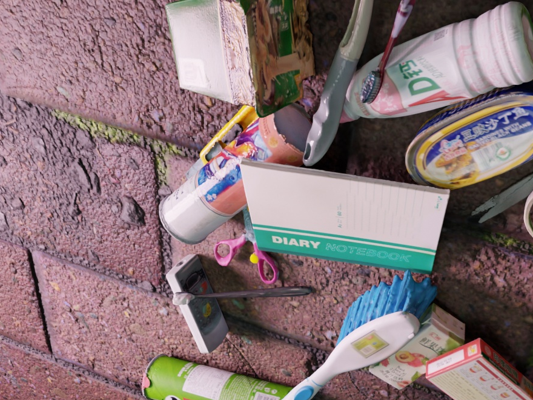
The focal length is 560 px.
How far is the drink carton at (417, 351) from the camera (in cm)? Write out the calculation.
Opposite edges: (387, 383), (454, 316)
Real size across the line of sight ~ 11.5 cm
Apparent size = sqrt((454 - 387)**2 + (383 - 316)**2) = 95 px
Depth = focal length * real size / apparent size = 560 * 11.5 / 95 = 67.8 cm
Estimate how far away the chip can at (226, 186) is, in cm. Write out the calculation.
Opposite edges: (165, 228), (309, 118)
Real size across the line of sight ~ 20.6 cm
Apparent size = sqrt((309 - 165)**2 + (228 - 118)**2) = 181 px
Depth = focal length * real size / apparent size = 560 * 20.6 / 181 = 63.7 cm
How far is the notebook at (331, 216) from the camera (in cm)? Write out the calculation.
Opposite edges: (246, 203), (441, 229)
Real size across the line of sight ~ 21.2 cm
Apparent size = sqrt((441 - 246)**2 + (229 - 203)**2) = 197 px
Depth = focal length * real size / apparent size = 560 * 21.2 / 197 = 60.3 cm
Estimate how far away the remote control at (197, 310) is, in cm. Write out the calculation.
Opposite edges: (178, 261), (215, 349)
Real size across the line of sight ~ 13.1 cm
Apparent size = sqrt((215 - 178)**2 + (349 - 261)**2) = 95 px
Depth = focal length * real size / apparent size = 560 * 13.1 / 95 = 77.2 cm
